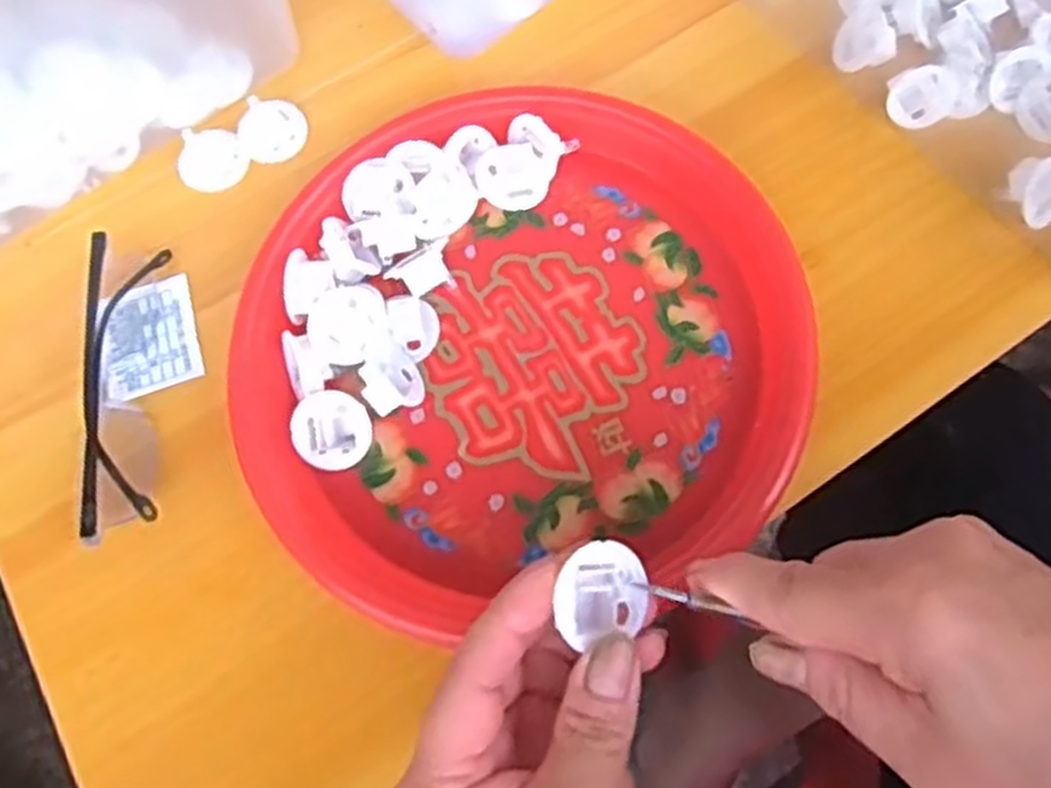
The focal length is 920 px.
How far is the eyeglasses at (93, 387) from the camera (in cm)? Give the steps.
Edges: (102, 231), (87, 543)
Actual size ≈ 13.4 cm
Size in the image = sqrt((102 - 87)^2 + (543 - 231)^2) = 312 px
Distance = focal length * actual size / size in the image = 920 * 13.4 / 312 = 39.5 cm
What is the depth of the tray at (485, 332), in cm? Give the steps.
Edges: (226, 365), (817, 365)
Actual size ≈ 25.4 cm
Size in the image = 817 - 226 = 591 px
Distance = focal length * actual size / size in the image = 920 * 25.4 / 591 = 39.5 cm
